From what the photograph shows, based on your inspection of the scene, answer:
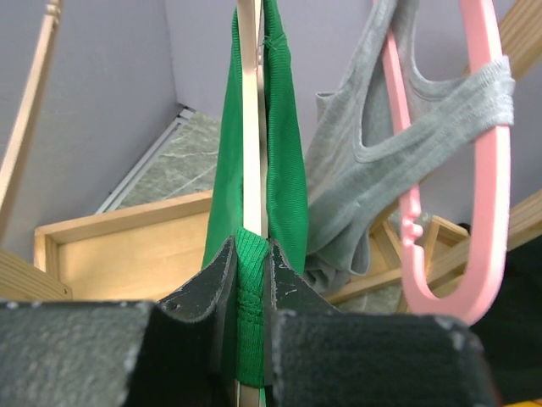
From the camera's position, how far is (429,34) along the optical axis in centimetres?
40.6

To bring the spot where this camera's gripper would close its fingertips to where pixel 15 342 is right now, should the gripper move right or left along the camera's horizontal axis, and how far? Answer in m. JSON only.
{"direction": "left", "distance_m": 0.019}

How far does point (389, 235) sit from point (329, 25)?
350 mm

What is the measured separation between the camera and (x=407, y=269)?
0.23 m

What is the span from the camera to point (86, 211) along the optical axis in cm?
61.1

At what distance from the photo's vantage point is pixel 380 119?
0.32 meters

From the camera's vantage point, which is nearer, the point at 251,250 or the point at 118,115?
the point at 251,250

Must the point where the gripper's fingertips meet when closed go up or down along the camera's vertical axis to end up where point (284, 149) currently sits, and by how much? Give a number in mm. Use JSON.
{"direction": "up", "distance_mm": 44}

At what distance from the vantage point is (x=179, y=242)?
57.6cm

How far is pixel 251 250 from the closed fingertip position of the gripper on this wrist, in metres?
0.03

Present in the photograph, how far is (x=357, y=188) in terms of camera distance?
0.30 m

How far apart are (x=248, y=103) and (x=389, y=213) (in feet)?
1.44

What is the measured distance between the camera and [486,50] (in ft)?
0.55

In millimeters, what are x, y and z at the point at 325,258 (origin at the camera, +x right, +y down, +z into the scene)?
(73, 69, 435)

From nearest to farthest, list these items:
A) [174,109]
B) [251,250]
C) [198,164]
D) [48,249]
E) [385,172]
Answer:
[251,250]
[385,172]
[48,249]
[198,164]
[174,109]

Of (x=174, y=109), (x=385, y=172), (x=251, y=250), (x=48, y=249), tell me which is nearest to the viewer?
(x=251, y=250)

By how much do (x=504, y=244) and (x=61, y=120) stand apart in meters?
0.54

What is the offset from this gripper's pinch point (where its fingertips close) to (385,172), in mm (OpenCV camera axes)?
(97, -44, 110)

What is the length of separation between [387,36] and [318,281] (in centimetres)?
32.4

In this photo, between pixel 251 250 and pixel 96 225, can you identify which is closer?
pixel 251 250

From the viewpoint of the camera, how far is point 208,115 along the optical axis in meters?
0.73

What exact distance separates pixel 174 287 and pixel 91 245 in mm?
161

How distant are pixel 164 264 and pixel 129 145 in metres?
0.26

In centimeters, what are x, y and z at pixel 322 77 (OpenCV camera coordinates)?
(8.6, -21.0, 54.3)

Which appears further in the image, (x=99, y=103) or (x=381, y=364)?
(x=99, y=103)

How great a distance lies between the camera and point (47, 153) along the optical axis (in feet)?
1.54

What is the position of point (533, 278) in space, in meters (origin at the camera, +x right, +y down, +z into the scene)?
(0.341, 0.094, 0.425)
